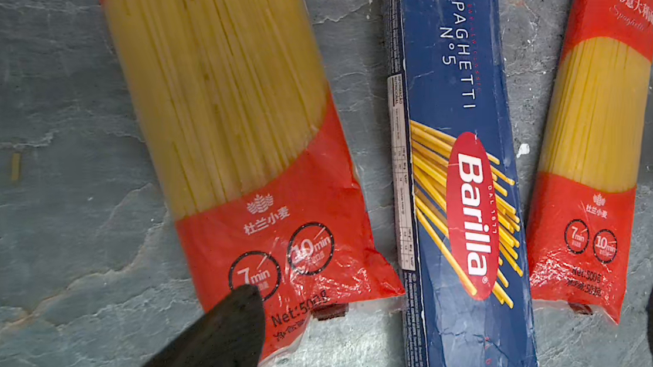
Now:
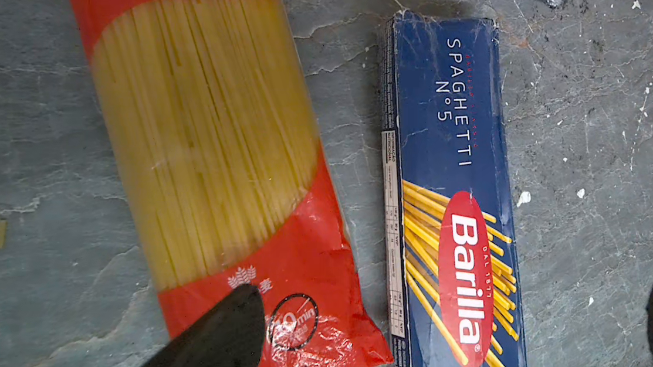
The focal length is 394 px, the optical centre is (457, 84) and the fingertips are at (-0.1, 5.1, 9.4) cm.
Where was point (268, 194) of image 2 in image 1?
[281, 130]
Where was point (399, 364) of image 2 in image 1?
[410, 296]
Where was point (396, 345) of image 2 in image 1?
[407, 278]
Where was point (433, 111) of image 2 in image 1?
[438, 54]
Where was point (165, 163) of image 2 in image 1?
[181, 94]
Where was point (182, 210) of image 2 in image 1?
[199, 140]
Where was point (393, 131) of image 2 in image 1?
[400, 75]
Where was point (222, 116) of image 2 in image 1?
[235, 52]
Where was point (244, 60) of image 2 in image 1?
[255, 0]
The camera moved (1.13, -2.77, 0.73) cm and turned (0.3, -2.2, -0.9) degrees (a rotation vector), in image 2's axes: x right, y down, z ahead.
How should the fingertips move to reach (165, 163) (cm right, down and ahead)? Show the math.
Same point in image 1: (181, 94)
Lens distortion: small
With the camera's turn undone = (181, 94) rotated by (-0.3, 2.2, 0.9) degrees = (203, 92)
Parallax in y = 92 − 163 = -71 px
Pixels from centre = 92 − 84 = 8 px
Depth = (focal length × move down − pixels from centre × move ahead) ÷ parallax = (394 × (-2.77) − 8 × 0.73) ÷ (-71) = (-1091.38 − 5.84) ÷ (-71) = -1097.22 ÷ (-71) = 15.5 cm
Right of the camera ≈ -11.5 cm
Down from the camera ≈ 2.9 cm
From the fingertips = (right, down, depth) − fingertips = (-11.5, 2.9, 15.5) − (-0.1, 5.1, 9.4) = (-11.4, -2.2, 6.1) cm
Between the fingers? no
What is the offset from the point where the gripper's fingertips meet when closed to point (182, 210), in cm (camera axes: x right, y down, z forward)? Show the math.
Same point in image 1: (199, 140)
Lens distortion: small
With the camera's turn undone = (199, 140) rotated by (-0.3, 2.2, 0.9) degrees = (219, 137)
Parallax in y = 137 − 210 = -73 px
Pixels from centre = 137 − 84 = 53 px
Depth = (focal length × move down − pixels from centre × move ahead) ÷ parallax = (394 × (-2.77) − 53 × 0.73) ÷ (-73) = (-1091.38 − 38.69) ÷ (-73) = -1130.07 ÷ (-73) = 15.5 cm
Right of the camera ≈ -10.9 cm
Down from the camera ≈ 4.6 cm
From the fingertips = (right, down, depth) − fingertips = (-10.9, 4.6, 15.5) − (-0.1, 5.1, 9.4) = (-10.8, -0.5, 6.1) cm
Between the fingers? no
